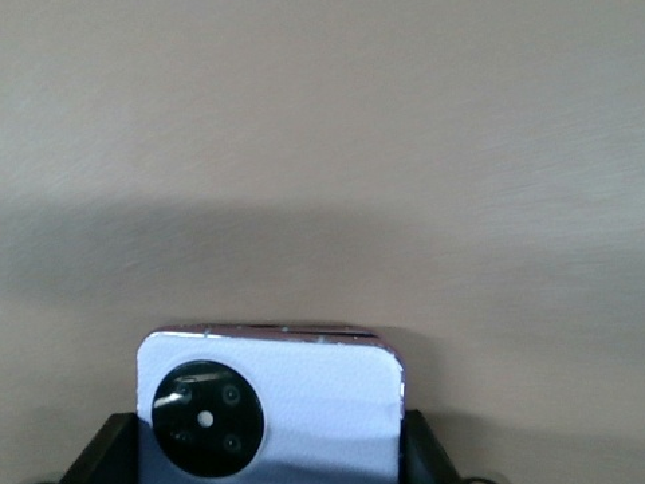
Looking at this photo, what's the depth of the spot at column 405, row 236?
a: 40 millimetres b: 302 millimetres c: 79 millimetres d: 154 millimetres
d

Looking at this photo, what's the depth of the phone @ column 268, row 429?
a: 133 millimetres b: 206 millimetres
a

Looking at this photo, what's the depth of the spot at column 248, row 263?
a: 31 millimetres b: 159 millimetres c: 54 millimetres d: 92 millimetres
b

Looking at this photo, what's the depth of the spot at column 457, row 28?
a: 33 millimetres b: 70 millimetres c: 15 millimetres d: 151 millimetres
d

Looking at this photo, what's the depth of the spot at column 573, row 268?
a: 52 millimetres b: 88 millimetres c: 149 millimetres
c

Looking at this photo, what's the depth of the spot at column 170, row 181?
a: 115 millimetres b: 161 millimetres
b

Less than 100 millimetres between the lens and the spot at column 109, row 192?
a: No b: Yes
a

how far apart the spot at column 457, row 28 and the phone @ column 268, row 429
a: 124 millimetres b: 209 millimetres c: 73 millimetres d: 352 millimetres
a

